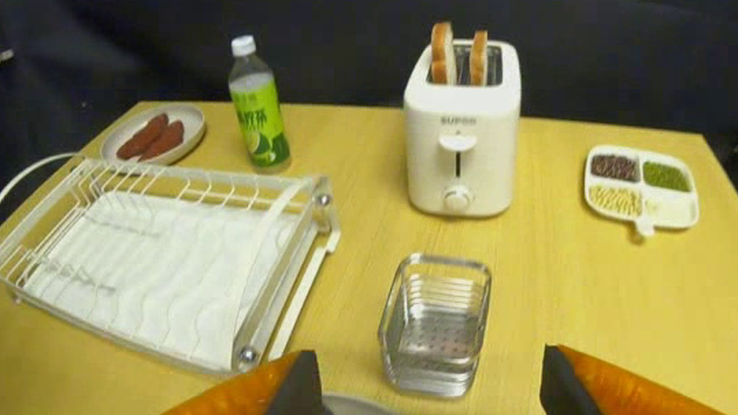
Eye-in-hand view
Let me check the distance from the wooden table at column 641, row 317 to the toaster at column 460, row 129. (in inches) Just the number.
10.8

How far is the wooden table at column 641, row 317 from me, looking through this camera (inches)? Just the number.
14.0

Distance of pixel column 108, row 245 relative to pixel column 232, row 233 (inches)? Just the number.
7.2

Quick one: the toaster at column 460, row 129 nearer the lens than pixel column 108, row 245? Write 1 for yes and 0 for no.
1

Report the depth value at pixel column 232, row 233. (in inches) Just the number.
19.9

Seen from the camera, which is farther off, pixel column 81, row 70 or pixel column 129, row 286?
pixel column 81, row 70

